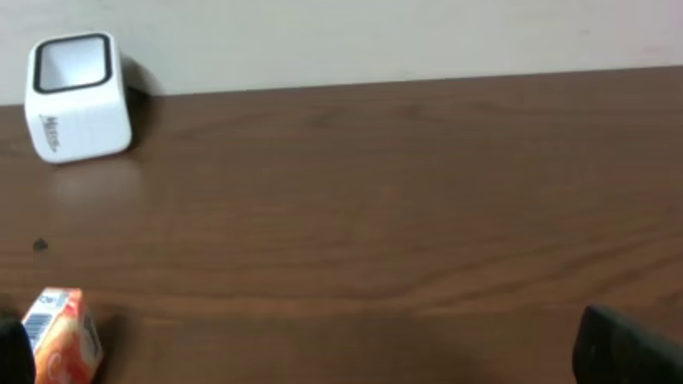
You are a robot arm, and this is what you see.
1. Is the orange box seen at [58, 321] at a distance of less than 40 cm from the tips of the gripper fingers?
Yes
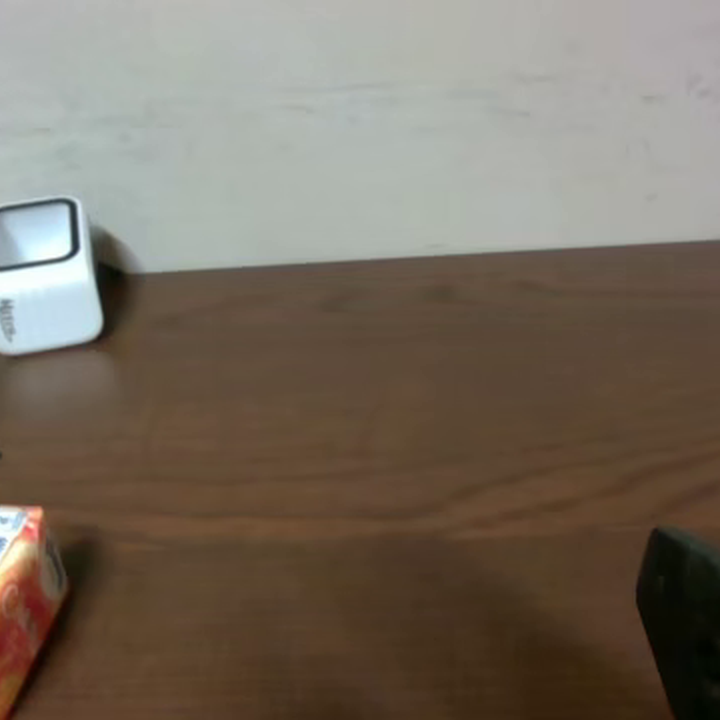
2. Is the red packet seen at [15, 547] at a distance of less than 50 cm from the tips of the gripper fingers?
Yes
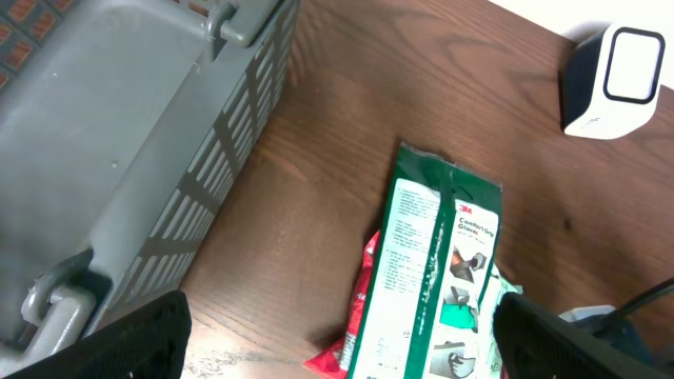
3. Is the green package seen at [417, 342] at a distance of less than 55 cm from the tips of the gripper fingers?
Yes
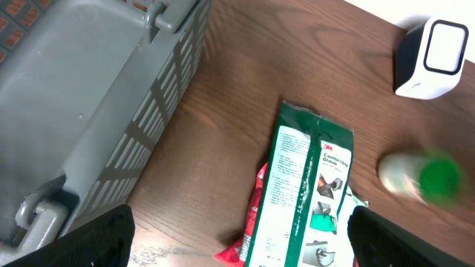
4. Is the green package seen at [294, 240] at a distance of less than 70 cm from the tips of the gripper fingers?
Yes
